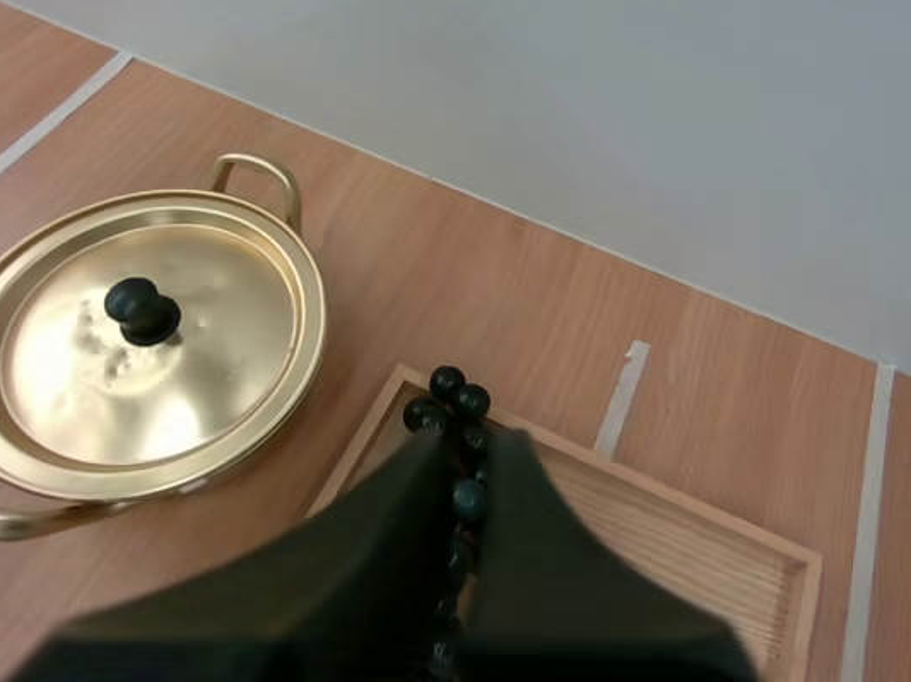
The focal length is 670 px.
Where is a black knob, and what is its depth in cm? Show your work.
Location: (144, 313)
Endpoints: (115, 286), (166, 337)
Apparent span = √((166 - 115)² + (337 - 286)²) = 72 px
Real span ≈ 3.3 cm
Depth = focal length · real span / apparent span = 670 · 3.3 / 72 = 30.7 cm
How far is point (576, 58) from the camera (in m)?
0.356
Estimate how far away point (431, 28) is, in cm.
37.7
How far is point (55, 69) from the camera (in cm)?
49.8
